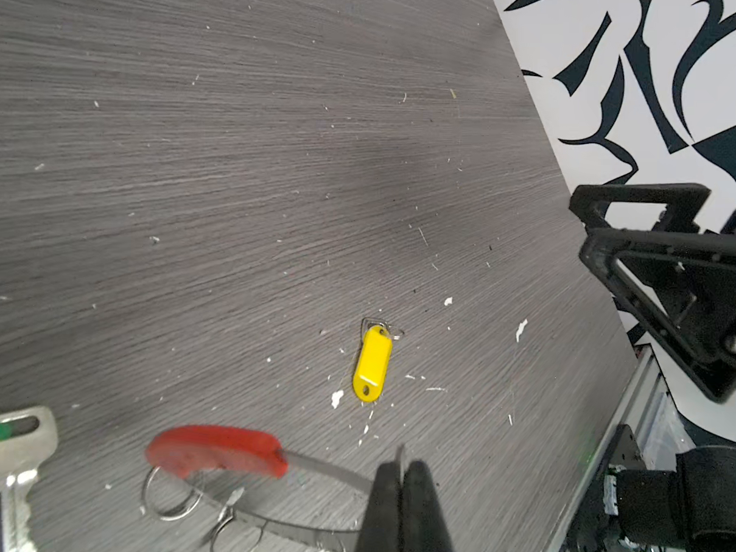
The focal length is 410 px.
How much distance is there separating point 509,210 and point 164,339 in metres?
0.386

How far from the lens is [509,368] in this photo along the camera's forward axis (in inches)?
15.07

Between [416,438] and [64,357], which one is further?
[416,438]

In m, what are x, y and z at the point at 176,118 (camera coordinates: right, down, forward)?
(-0.109, -0.086, 0.240)

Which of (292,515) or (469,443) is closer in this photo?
(292,515)

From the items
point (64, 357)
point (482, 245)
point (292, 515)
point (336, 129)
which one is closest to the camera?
point (64, 357)

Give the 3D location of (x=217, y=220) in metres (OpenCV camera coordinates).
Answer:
(-0.085, -0.031, 0.239)

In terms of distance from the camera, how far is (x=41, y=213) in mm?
190

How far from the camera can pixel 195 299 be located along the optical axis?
22.2 cm

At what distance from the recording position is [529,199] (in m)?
0.510

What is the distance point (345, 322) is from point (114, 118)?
168 millimetres

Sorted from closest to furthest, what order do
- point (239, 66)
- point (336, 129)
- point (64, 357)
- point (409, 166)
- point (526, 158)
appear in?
1. point (64, 357)
2. point (239, 66)
3. point (336, 129)
4. point (409, 166)
5. point (526, 158)

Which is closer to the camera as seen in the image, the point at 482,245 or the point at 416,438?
the point at 416,438

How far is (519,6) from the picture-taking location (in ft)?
2.158

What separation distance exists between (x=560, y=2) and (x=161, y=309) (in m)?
0.715

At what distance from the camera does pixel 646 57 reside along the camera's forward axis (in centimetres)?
55.1

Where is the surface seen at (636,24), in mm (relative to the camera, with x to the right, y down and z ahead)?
(393, -345, 551)

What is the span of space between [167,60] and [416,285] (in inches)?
8.65

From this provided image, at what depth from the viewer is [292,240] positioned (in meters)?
0.268

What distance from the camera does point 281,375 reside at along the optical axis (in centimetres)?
24.0

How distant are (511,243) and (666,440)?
1.228ft

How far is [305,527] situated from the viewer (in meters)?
0.223

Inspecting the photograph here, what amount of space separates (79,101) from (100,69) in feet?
0.075
